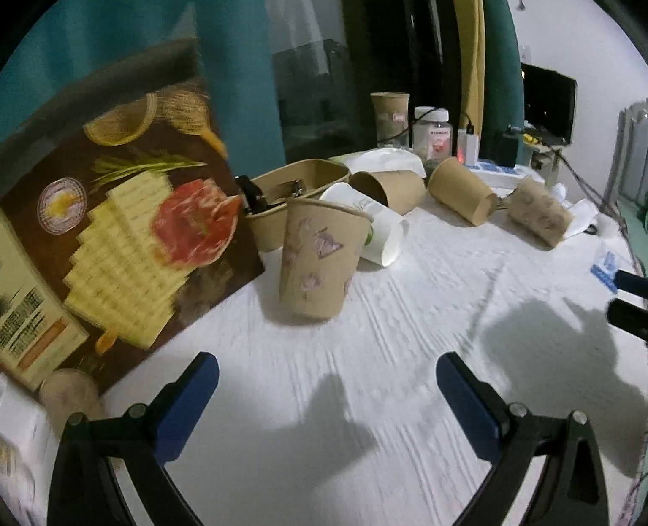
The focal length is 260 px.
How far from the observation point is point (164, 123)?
15.4cm

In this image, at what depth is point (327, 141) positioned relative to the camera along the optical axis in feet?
3.621

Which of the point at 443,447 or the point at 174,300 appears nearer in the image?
the point at 443,447

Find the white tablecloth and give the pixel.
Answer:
(371, 350)

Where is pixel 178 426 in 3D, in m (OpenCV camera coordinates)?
(-0.051, 0.056, 0.067)

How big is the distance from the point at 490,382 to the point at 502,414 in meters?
0.125

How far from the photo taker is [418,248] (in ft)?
0.927

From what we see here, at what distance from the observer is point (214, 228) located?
0.741ft

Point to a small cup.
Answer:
(67, 392)

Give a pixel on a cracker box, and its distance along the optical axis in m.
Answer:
(117,227), 0.158 m

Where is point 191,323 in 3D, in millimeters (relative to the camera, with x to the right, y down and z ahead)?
(-139, 61, 242)

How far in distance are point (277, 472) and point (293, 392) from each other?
0.213 feet

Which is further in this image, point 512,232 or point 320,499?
point 512,232

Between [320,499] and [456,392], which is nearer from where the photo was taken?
[456,392]

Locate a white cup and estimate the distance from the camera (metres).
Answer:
[378, 232], 0.236 metres

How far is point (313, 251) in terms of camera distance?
0.188 m

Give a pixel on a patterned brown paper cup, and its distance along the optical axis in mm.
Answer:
[318, 257], 188 mm

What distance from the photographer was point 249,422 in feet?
0.529

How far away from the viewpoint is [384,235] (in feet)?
0.768

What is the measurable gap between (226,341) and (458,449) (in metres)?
0.215

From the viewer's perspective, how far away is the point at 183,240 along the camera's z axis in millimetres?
207

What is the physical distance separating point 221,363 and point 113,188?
0.175m

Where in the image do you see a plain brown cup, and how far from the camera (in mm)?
(388,189), 275 mm
